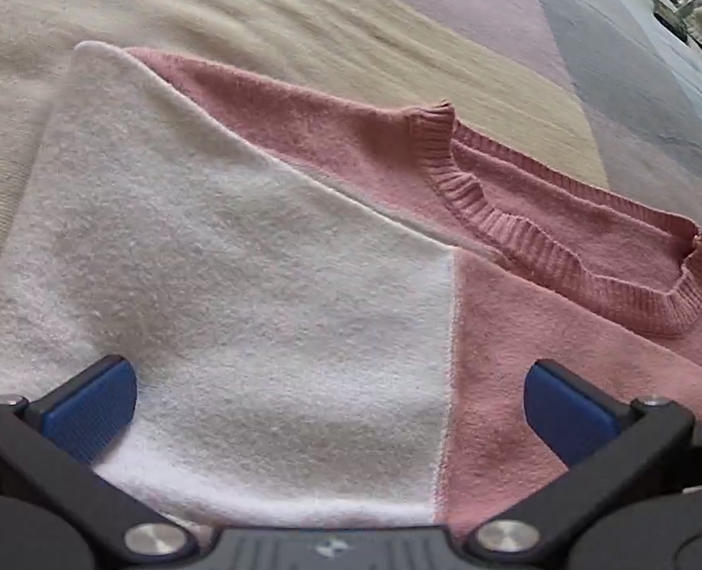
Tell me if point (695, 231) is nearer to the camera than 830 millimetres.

Yes.

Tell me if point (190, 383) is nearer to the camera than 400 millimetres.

Yes.

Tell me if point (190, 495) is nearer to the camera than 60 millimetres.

No.

